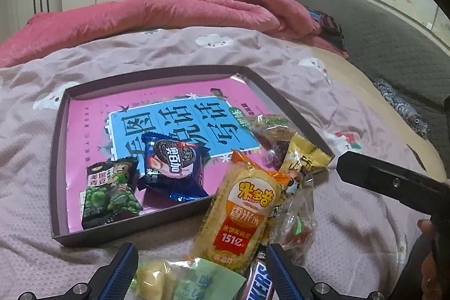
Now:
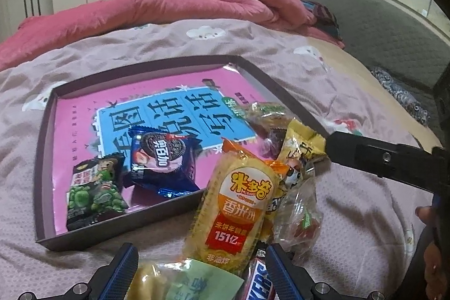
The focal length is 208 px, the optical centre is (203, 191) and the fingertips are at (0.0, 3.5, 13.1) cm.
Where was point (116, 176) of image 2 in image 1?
[130, 179]
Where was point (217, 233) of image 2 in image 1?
[224, 235]
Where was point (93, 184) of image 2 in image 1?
[110, 186]
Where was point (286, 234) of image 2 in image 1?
[280, 240]
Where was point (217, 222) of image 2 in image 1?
[224, 225]
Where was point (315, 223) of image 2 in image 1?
[307, 230]
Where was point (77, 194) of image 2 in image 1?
[94, 194]
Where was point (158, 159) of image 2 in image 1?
[171, 166]
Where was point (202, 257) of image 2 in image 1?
[210, 256]
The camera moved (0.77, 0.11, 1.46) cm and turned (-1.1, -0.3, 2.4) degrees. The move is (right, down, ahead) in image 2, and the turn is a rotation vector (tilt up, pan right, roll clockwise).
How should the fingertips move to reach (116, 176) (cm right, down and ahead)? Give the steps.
Match in image 1: (130, 179)
Lens distortion: too large to triangulate
Depth by eye ~ 15.5 cm
Right of the camera ~ -6.9 cm
Down from the camera ~ -1.2 cm
From the fingertips = (right, down, depth) - fingertips = (-6.9, -1.2, 15.5) - (0.0, 3.5, 13.1) = (-6.9, -4.7, 2.4) cm
Between the fingers? no
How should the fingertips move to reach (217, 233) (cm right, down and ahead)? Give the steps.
Match in image 1: (224, 235)
Lens distortion: small
With the camera's turn undone = (224, 235) rotated by (1.1, 0.3, -2.4) degrees = (227, 230)
Shift in x = 227 - 217 = 10 px
Pixels from centre = 227 - 203 = 24 px
Depth = (focal length * move right - pixels from centre * move ahead) / shift = (208 * 0.77 - 24 * 1.46) / 10 = (160.16 - 35.04) / 10 = 125.12 / 10 = 12.5 cm
Right of the camera = (x - centre x) * depth / focal length = (217 - 203) * 12.5 / 208 = 0.8 cm
Down from the camera = (y - centre y) * depth / focal length = (233 - 191) * 12.5 / 208 = 2.5 cm
From the fingertips = (right, down, depth) - fingertips = (0.8, 2.5, 12.5) - (0.0, 3.5, 13.1) = (0.8, -1.0, -0.6) cm
Between the fingers? maybe
